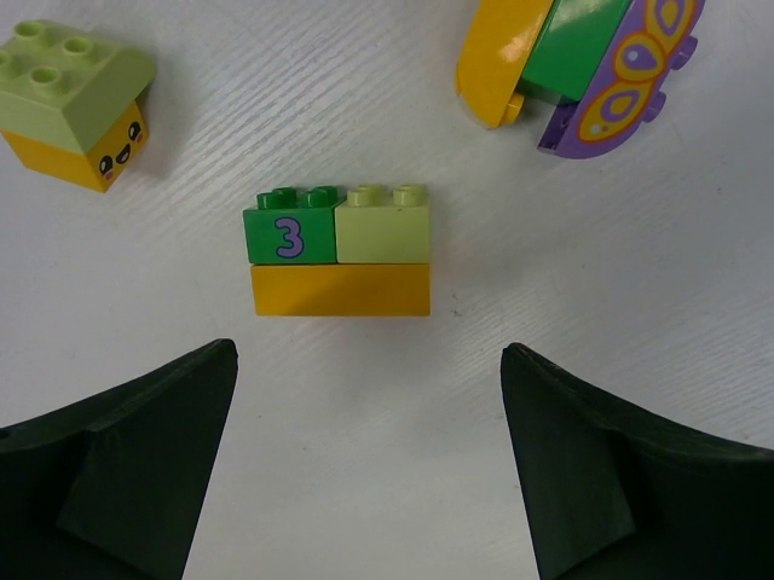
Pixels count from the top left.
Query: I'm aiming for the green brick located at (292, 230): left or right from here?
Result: Left
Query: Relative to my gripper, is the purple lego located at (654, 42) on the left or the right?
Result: Right
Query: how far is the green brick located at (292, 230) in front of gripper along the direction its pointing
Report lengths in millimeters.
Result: Approx. 38 mm
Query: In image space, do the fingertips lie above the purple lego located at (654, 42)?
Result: No
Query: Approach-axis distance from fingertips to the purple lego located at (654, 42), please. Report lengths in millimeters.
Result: Approx. 56 mm
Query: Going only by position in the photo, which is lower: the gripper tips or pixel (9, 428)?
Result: Pixel (9, 428)
